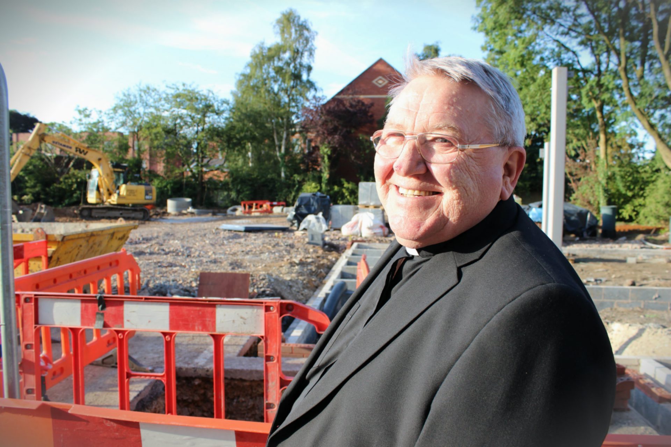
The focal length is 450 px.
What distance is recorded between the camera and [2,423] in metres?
2.09

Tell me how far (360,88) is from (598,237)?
23.1m

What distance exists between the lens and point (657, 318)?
21.7ft

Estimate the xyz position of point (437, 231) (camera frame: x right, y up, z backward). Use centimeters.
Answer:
(30, -2, -133)

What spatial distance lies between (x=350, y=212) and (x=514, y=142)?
16.7 m

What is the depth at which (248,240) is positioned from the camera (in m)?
14.3

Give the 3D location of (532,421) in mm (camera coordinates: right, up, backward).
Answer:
(401, -404, -916)

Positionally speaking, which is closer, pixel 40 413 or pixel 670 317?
pixel 40 413

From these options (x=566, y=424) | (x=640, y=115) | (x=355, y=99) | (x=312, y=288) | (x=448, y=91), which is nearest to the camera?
(x=566, y=424)

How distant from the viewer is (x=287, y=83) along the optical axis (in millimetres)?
36438

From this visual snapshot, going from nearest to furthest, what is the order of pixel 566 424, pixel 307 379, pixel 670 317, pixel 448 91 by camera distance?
pixel 566 424
pixel 448 91
pixel 307 379
pixel 670 317

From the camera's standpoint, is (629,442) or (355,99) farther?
(355,99)

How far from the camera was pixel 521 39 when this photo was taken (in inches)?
856

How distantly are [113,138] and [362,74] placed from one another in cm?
2067

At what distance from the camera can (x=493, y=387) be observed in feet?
3.11

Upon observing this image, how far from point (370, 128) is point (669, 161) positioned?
20.1 meters

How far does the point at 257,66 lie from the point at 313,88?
4.77 meters

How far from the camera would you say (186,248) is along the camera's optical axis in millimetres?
12602

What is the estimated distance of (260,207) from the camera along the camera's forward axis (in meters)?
30.3

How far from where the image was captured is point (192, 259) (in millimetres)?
10594

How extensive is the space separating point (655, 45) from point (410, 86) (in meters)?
21.1

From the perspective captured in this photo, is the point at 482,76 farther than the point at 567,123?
No

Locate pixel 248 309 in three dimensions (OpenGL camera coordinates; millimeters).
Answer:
(-560, -553, -2885)
